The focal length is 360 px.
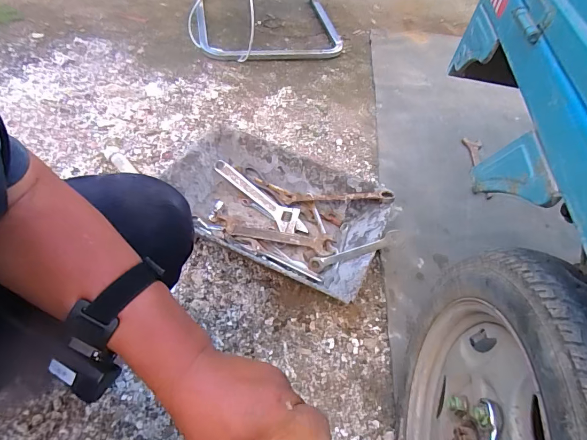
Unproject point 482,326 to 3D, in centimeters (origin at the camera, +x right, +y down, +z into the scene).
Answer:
(23.4, 13.2, 44.9)

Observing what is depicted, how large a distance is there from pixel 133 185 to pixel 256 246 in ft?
1.293

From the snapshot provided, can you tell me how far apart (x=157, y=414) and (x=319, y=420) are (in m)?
0.450

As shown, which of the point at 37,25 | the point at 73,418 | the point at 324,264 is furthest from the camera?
the point at 37,25

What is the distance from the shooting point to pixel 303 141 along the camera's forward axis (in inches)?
42.16

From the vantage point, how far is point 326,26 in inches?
57.26

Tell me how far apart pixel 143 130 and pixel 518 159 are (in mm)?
968

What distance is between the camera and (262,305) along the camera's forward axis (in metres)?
0.743

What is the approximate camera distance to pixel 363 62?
133.0cm

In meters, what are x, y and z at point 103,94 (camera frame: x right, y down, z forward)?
(-0.594, -0.392, 1.131)

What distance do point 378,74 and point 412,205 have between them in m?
0.594

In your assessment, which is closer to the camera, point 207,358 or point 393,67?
point 207,358

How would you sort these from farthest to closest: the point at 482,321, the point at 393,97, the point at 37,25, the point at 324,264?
the point at 37,25 > the point at 393,97 > the point at 324,264 > the point at 482,321

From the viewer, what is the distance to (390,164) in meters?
1.025

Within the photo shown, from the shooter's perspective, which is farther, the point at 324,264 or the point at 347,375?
the point at 324,264

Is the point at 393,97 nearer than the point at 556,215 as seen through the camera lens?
No

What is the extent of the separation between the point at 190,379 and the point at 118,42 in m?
1.457

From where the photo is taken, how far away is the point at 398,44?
4.668ft

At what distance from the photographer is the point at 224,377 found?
281 millimetres

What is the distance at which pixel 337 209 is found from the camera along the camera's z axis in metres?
0.882

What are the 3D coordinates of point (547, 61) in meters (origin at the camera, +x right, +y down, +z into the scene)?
(0.255, -0.159, 0.365)

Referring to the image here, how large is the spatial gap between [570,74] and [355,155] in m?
0.722

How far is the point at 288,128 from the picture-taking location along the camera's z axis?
1.110 m
